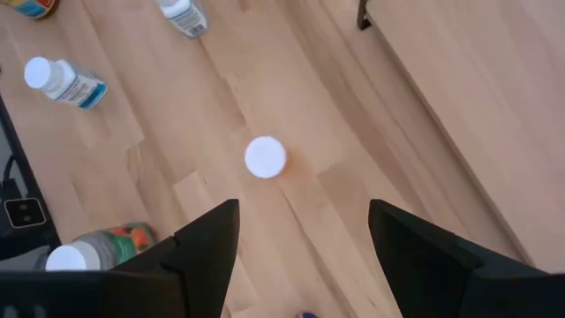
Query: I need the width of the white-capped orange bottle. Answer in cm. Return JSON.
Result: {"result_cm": 4.5}
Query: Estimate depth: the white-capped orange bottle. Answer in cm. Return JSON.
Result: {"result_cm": 30.3}
